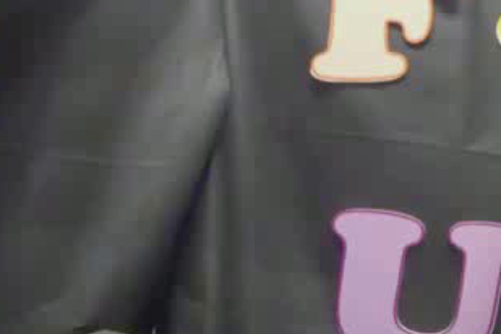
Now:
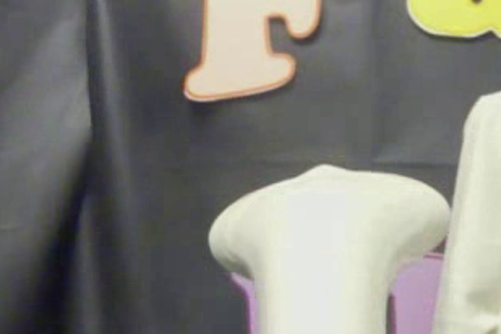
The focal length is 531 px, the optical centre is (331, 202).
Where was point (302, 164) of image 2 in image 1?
[405, 144]
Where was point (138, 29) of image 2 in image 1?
[262, 8]
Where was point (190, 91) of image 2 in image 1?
[315, 71]
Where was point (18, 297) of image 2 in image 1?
[160, 227]
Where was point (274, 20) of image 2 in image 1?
[392, 24]
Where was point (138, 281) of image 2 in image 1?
[250, 224]
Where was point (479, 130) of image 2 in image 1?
out of view
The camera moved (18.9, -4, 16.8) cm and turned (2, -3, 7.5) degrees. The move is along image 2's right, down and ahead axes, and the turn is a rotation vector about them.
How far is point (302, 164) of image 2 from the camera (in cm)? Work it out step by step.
Same point in image 1: (405, 144)
Lens distortion: too large to triangulate
Depth by eye ~ 69.8 cm
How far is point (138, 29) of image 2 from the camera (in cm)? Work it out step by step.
Same point in image 1: (262, 8)
Lens distortion: too large to triangulate
Depth by eye ~ 76.6 cm
